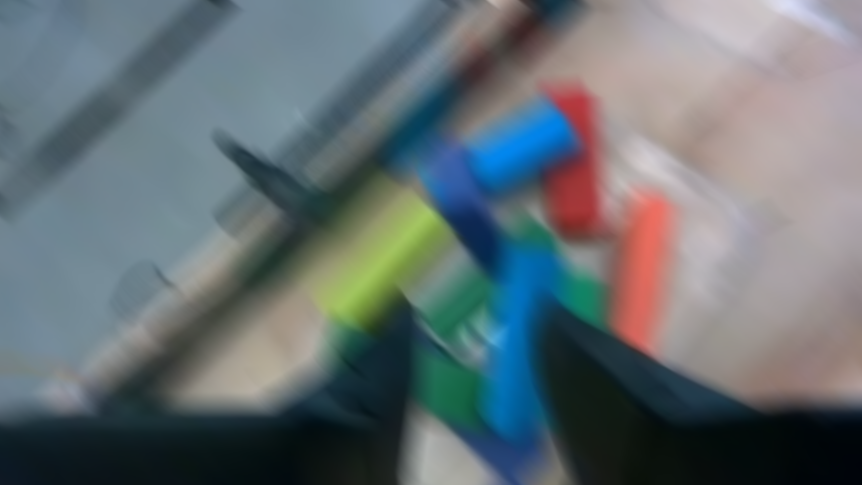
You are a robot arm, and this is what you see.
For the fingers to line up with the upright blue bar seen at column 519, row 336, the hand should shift 0.024 m right.
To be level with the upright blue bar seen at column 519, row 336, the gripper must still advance 0.057 m.
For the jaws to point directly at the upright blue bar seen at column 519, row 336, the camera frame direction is down.
